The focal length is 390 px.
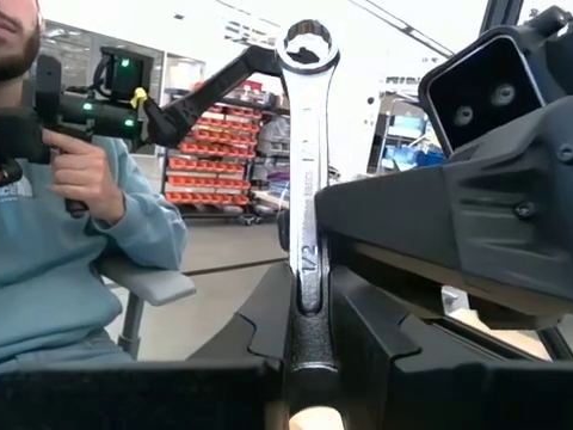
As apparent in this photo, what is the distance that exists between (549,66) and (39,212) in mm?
597

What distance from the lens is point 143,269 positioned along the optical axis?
0.630 m

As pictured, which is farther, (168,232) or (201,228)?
(201,228)

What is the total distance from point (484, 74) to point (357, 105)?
13.319ft

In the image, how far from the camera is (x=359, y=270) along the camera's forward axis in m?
0.125

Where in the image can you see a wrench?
(306, 179)

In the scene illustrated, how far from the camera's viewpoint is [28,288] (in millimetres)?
534

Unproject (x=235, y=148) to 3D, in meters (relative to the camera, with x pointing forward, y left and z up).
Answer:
(3.549, 0.467, 0.608)

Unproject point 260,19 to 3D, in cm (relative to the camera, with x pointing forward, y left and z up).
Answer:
(449.9, 30.2, 227.6)

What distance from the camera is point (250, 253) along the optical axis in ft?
10.172

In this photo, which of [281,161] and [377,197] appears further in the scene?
[281,161]

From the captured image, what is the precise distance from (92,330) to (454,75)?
0.595 meters

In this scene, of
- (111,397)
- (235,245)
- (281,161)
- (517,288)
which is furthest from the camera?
(281,161)

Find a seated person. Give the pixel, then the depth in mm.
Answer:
[8,239], 512 mm

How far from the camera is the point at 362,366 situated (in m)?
0.077

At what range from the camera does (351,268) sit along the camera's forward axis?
0.124 metres

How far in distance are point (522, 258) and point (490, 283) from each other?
0.034ft

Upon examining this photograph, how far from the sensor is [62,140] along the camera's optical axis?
1.394 feet

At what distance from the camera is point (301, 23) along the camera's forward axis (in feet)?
0.388
